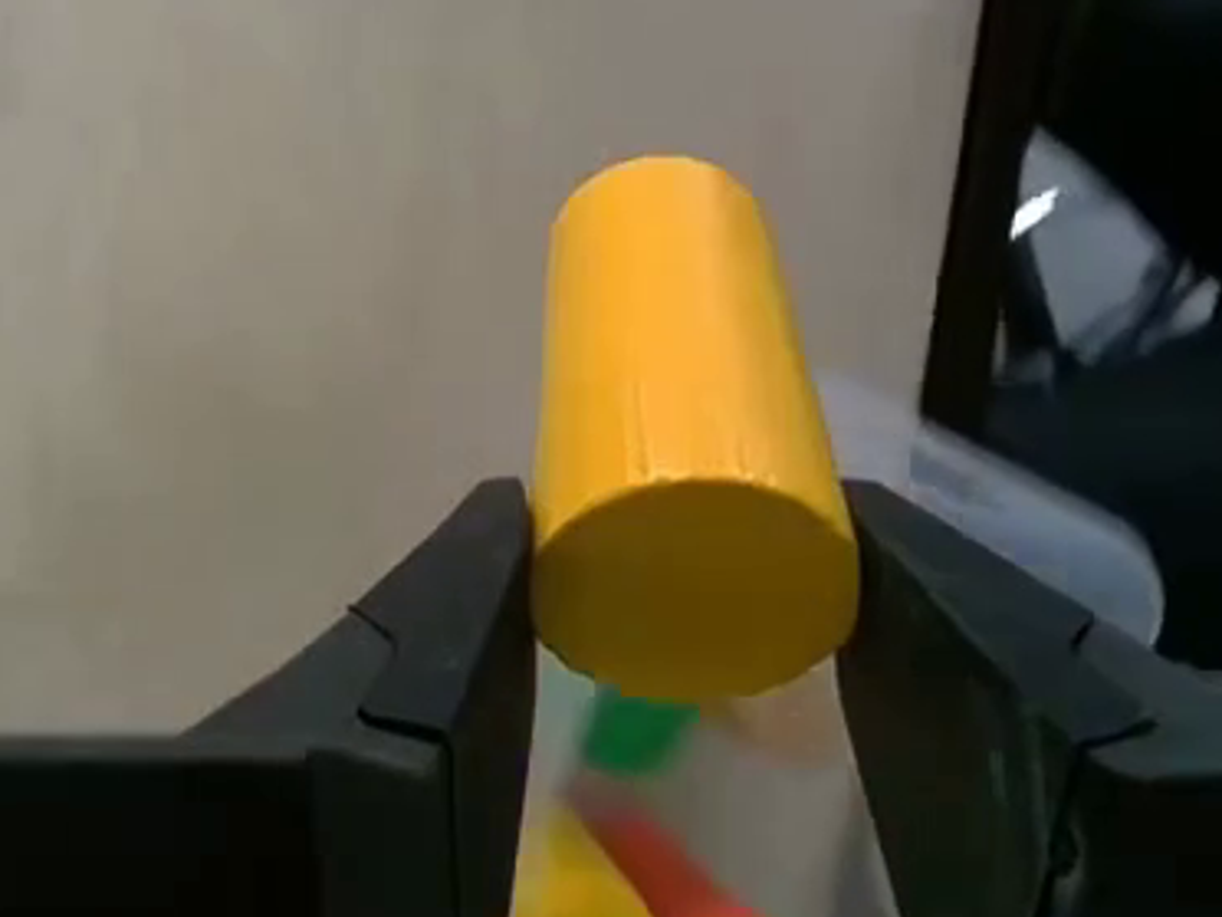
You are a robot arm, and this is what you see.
Q: Depth-wise, which is further back, the yellow cylinder or the yellow block at (560, 872)?
A: The yellow block lies farther out.
Q: From this photo, how wide is the yellow cylinder (metres)?
A: Probably around 0.027 meters.
